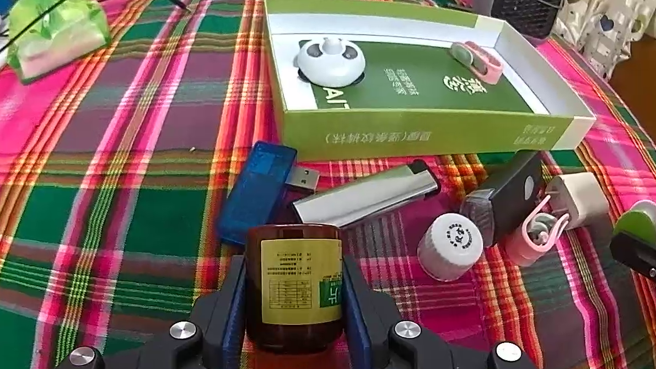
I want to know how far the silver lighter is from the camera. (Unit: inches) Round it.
6 inches

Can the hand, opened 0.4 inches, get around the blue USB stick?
Nope

